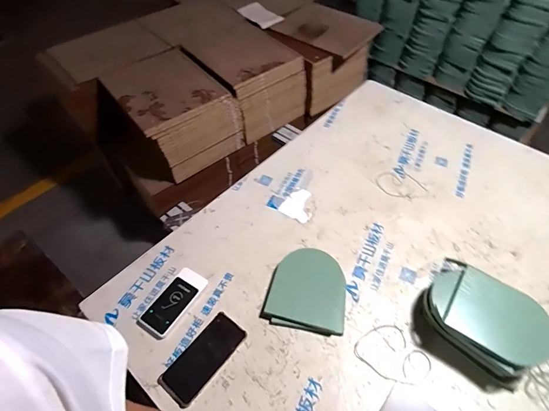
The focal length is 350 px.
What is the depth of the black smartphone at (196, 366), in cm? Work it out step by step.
Edges: (236, 324), (170, 395)
Actual span across the view ≈ 18.7 cm
Apparent span = sqrt((236 - 170)^2 + (395 - 324)^2) = 97 px
Distance from the camera = focal length * actual span / apparent span = 350 * 18.7 / 97 = 67.5 cm
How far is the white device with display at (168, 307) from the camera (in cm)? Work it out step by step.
Edges: (196, 273), (148, 331)
Actual span across the view ≈ 16.0 cm
Apparent span = sqrt((196 - 148)^2 + (331 - 273)^2) = 75 px
Distance from the camera = focal length * actual span / apparent span = 350 * 16.0 / 75 = 74.7 cm
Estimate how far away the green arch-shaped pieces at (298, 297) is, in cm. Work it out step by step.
Edges: (308, 247), (308, 330)
Actual span across the view ≈ 17.8 cm
Apparent span = 330 - 247 = 83 px
Distance from the camera = focal length * actual span / apparent span = 350 * 17.8 / 83 = 75.1 cm
